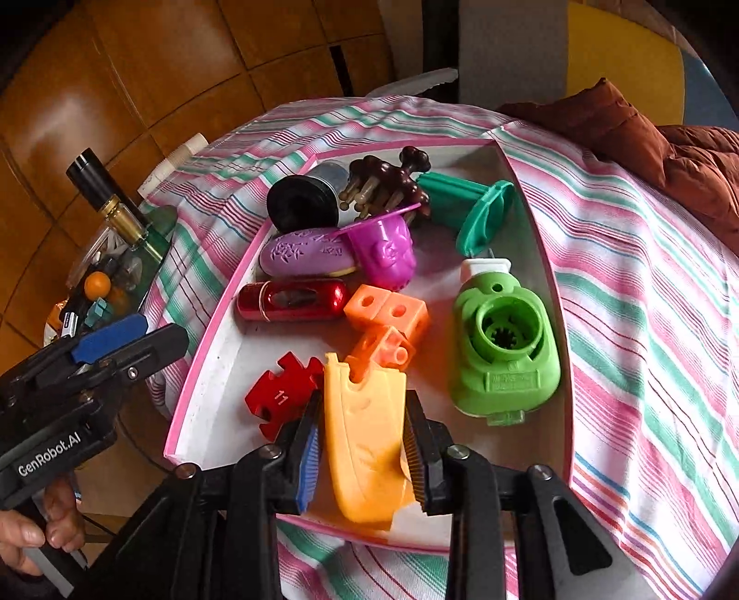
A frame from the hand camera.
(1) I'd like the distance from the camera to the pink-rimmed white tray at [222, 369]. Measure in millimeters. Roughly is fine. Leave out the unit.
Solution: 163
(2) Of pixel [227, 313] and the purple cup at [384, 249], which sits deeper in the scene?
Solution: pixel [227, 313]
(3) Seen from the camera, which is farther off, the red cylinder at [291, 300] or pixel [308, 174]?
Solution: pixel [308, 174]
(4) What distance separates the red cylinder at [291, 300] from the pink-rimmed white tray at [222, 369] (millimeters)? Roughly is fine. Leave out the unit.
Solution: 65
(5) Pixel [370, 296] is how far from the camera (millimeters)? Roughly is fine. Leave out the unit.
Solution: 150
(6) How far apart are pixel [370, 296] and the purple cup at [384, 249] in real space, point to point (millimeters)? Roughly is fine. Leave out the unit.
Solution: 26
(7) At what distance from the camera does pixel [585, 380] appear (millimeters)? Roughly is fine. Leave out the unit.
Solution: 115
(8) From the camera, how far is pixel [381, 297] (millimeters)? Roughly is fine. Leave out the unit.
Solution: 146
